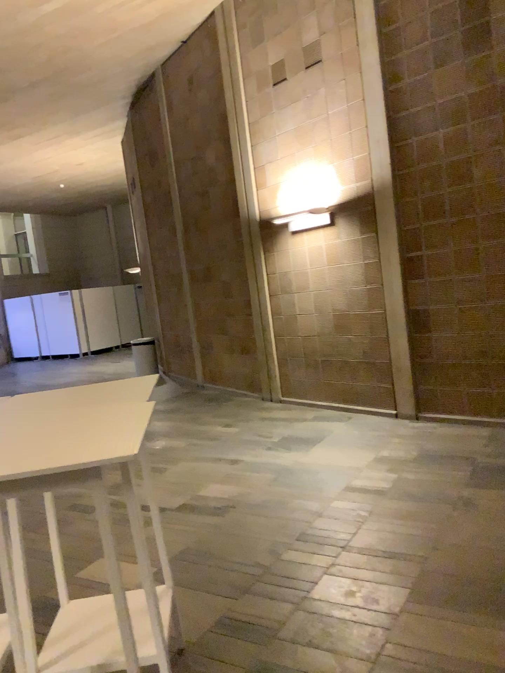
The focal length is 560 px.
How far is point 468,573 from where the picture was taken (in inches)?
106

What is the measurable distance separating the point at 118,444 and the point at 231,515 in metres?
2.55

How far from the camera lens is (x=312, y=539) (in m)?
3.21

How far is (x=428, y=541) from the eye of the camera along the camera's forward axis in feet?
9.90

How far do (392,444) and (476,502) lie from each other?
50.2 inches

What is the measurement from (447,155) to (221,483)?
337 cm

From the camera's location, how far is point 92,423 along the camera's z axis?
1.54m

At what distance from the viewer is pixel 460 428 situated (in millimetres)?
4910

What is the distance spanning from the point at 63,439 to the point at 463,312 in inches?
166

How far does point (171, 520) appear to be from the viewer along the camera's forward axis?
3709mm

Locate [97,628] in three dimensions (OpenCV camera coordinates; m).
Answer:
(-0.57, 1.11, 2.07)

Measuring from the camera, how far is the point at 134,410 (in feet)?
5.39

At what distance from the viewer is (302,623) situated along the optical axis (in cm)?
245

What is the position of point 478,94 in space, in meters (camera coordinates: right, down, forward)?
(1.86, -1.92, 4.57)

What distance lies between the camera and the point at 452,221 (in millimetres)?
4887

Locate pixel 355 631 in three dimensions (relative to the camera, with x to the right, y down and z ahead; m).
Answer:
(0.44, 1.27, 2.35)

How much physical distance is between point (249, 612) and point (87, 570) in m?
0.87

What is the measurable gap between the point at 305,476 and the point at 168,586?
2157 millimetres
